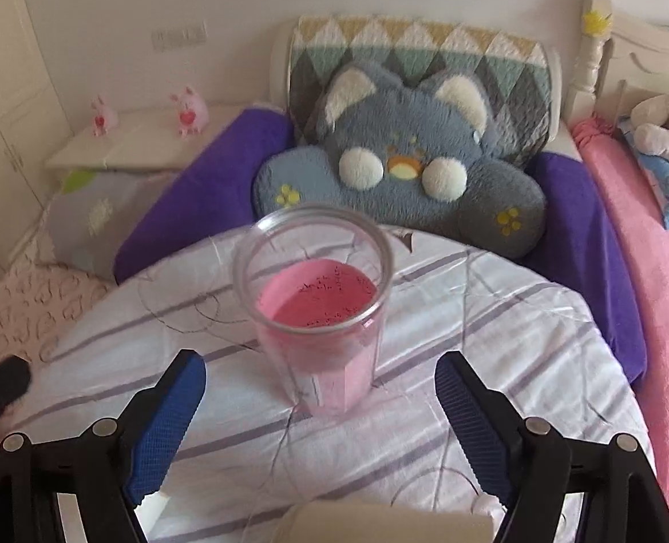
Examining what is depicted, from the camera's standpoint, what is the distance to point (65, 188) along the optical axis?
95.4cm

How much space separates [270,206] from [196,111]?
0.530 m

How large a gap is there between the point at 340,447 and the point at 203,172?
0.629 metres

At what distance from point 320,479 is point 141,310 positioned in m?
0.215

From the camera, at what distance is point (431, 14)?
756 millimetres

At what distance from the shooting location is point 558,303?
0.271 meters

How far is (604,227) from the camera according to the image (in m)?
0.517

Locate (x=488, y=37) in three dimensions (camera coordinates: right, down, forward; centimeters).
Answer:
(39.5, -58.3, 68.3)

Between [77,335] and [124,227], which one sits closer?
[77,335]

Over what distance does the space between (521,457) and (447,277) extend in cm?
24.1

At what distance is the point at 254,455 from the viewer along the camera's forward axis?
0.688ft

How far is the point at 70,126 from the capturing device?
140.8 centimetres

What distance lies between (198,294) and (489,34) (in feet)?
2.959

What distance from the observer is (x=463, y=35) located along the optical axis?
695 mm

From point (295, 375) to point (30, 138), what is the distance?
194.9 cm

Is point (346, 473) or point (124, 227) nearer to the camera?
point (346, 473)

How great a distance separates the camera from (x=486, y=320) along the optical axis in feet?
0.872

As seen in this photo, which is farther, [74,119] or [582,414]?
[74,119]

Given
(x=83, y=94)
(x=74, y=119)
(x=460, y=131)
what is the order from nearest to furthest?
1. (x=460, y=131)
2. (x=83, y=94)
3. (x=74, y=119)

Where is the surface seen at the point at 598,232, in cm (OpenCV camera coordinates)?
(47.8, -6.7, 50.6)

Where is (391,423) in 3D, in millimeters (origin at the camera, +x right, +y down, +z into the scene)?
(39, 103, 222)

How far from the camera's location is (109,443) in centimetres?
6.4

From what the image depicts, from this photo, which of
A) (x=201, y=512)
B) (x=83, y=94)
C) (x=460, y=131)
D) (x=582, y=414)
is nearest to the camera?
(x=201, y=512)
